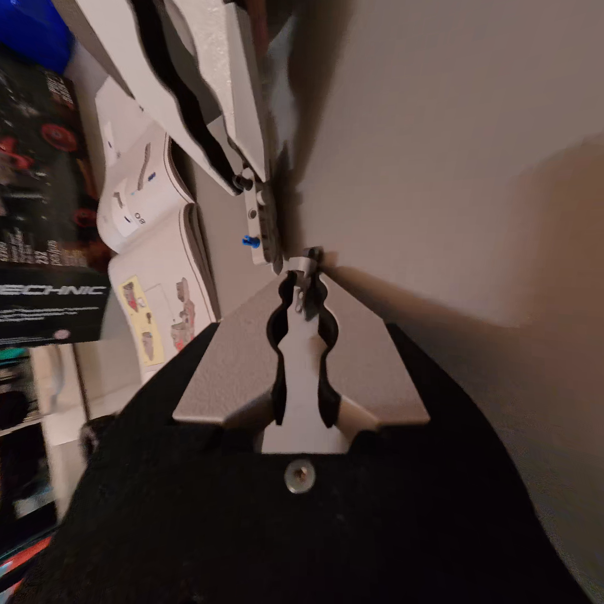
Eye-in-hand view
- foreground pick, the dark lego box at [42, 196] vs the small light grey connector at [307, 261]: The small light grey connector
- the point at [576, 115] depth estimate: 0.097 meters
- lens-to-point at [401, 138] distance: 0.129 meters
- straight-line distance the dark lego box at [42, 196] to the point at [410, 77]: 0.334 meters
- estimated 3D distance, the small light grey connector at [307, 261] to the point at [31, 106]: 0.370 meters
- the point at [81, 300] range from camera: 0.270 meters
- 3D distance between the point at [81, 300] and the point at [193, 127]: 0.243 meters
- farther from lens, the point at [273, 105] or the point at [193, 127]: The point at [273, 105]
